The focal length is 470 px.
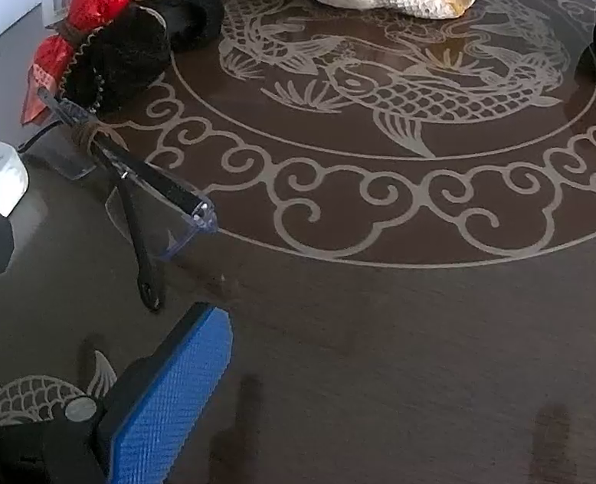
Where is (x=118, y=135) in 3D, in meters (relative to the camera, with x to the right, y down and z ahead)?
(-0.089, -0.047, 0.213)

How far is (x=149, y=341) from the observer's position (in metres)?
0.15

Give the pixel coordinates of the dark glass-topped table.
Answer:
(496, 372)

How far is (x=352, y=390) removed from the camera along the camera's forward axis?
136 millimetres

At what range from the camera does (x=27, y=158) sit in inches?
8.37

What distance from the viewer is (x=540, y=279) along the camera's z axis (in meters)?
0.15

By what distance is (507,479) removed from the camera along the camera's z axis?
113 millimetres

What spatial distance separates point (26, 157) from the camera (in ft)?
0.70

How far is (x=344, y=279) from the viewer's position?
15.9 cm

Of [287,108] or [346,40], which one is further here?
[346,40]

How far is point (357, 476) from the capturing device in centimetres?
12.1

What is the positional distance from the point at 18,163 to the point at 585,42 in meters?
0.33

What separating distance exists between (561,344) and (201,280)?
12.3 cm

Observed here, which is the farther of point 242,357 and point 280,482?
point 242,357

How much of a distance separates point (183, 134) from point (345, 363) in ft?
0.42

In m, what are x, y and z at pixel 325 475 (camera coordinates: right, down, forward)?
(0.004, 0.066, 0.122)

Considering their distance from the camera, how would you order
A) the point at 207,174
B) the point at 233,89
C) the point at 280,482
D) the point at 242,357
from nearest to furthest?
1. the point at 280,482
2. the point at 242,357
3. the point at 207,174
4. the point at 233,89

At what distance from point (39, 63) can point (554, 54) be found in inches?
11.75
